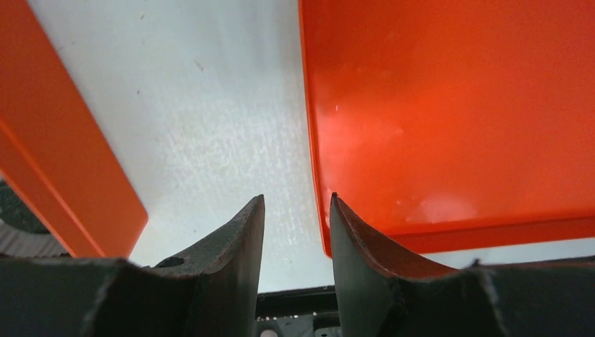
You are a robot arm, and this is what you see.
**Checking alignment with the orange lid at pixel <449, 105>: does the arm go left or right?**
Right.

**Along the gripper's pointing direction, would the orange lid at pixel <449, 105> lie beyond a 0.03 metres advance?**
Yes.

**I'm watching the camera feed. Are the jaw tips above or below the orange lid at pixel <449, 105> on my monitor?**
Below.

